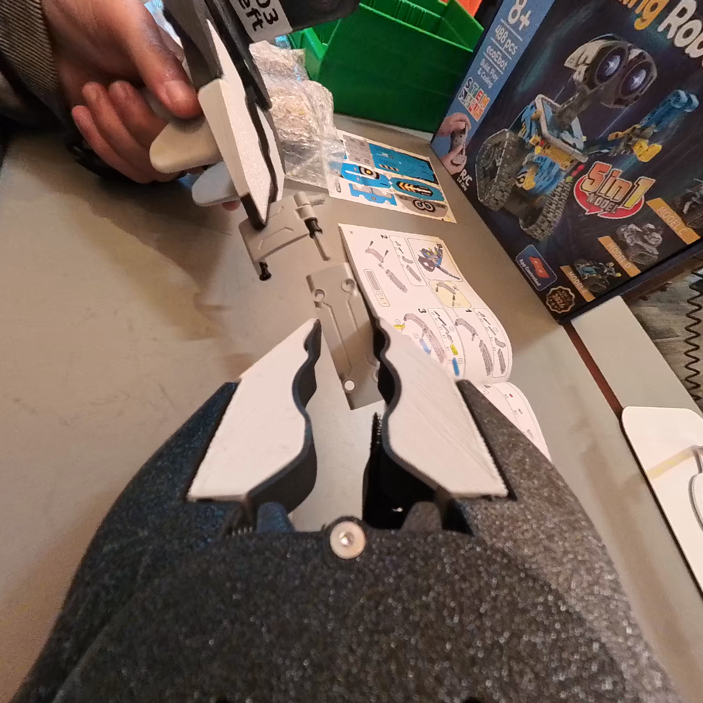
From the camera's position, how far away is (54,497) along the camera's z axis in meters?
0.136

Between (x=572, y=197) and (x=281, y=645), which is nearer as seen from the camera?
(x=281, y=645)

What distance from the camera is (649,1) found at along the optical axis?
0.739ft

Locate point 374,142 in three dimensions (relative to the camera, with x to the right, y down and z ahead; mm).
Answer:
(31, -276, 390)

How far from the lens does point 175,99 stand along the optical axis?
0.144m

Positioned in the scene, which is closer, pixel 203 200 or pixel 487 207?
pixel 203 200

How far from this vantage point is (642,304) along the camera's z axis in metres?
1.965

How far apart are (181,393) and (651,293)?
2.808 metres

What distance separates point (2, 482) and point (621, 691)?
214mm

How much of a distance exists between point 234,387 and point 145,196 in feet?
0.739

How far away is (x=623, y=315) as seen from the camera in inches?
16.54

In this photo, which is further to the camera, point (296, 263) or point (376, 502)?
point (296, 263)

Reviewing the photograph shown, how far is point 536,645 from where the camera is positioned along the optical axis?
4.0 centimetres

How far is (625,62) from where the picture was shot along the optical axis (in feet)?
0.802

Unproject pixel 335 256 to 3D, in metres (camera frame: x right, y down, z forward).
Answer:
(-0.014, -0.088, 0.273)

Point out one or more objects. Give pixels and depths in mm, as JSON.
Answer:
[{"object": "crinkled plastic bag", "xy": [300, 114], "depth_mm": 269}, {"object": "shorter grey panel", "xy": [274, 235], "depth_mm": 150}, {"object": "long grey panel", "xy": [342, 327], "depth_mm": 150}, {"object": "open manual", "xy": [426, 304], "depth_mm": 260}, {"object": "sticker sheet", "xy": [388, 178], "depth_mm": 362}, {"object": "toy box", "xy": [593, 144], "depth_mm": 277}]

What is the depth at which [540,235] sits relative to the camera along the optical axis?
34.0 cm

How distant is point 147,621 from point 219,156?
7.07 inches
